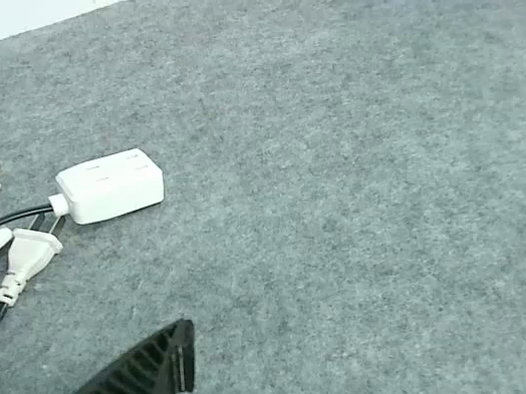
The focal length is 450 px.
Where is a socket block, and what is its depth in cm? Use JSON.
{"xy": [110, 184], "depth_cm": 22.3}
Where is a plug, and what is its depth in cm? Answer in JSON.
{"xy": [28, 256], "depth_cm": 22.2}
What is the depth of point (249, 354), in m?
0.19
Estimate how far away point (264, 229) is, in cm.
22.6
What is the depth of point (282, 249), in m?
0.22
